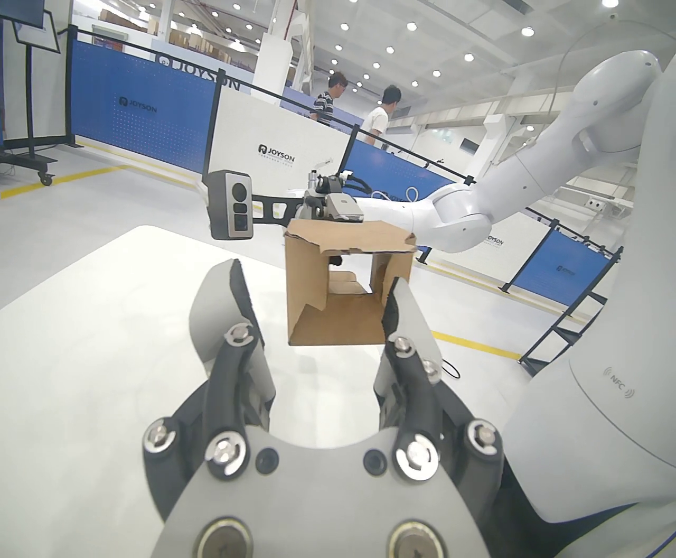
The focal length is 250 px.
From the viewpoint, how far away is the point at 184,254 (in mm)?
563

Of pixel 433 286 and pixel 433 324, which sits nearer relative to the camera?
pixel 433 324

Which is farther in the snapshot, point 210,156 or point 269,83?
point 269,83

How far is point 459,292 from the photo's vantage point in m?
2.891

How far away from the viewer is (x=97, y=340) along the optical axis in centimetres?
32.4

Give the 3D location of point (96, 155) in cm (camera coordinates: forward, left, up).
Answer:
(260.0, 248.4, 140.7)

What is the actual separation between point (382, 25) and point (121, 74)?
4.345m

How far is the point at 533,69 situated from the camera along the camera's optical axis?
370.2cm

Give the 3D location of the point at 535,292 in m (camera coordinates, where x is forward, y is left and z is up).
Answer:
(3.699, -3.219, -0.131)

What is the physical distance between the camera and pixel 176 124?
2.550 m

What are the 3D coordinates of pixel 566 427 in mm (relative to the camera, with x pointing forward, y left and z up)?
(298, -312, -183)

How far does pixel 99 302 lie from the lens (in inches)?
14.65

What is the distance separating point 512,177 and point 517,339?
2597mm

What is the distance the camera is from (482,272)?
365.6 cm

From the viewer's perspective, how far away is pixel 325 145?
8.727ft

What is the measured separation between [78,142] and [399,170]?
364.3 centimetres

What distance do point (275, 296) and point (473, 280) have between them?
3.738 metres

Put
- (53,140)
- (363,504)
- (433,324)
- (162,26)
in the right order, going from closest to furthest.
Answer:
(363,504)
(433,324)
(53,140)
(162,26)

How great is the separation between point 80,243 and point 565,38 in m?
5.809

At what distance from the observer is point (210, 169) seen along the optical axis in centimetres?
279.1

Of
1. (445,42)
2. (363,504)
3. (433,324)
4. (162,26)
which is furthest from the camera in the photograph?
(445,42)

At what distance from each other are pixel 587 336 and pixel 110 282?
0.726 meters

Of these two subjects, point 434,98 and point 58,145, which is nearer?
point 58,145
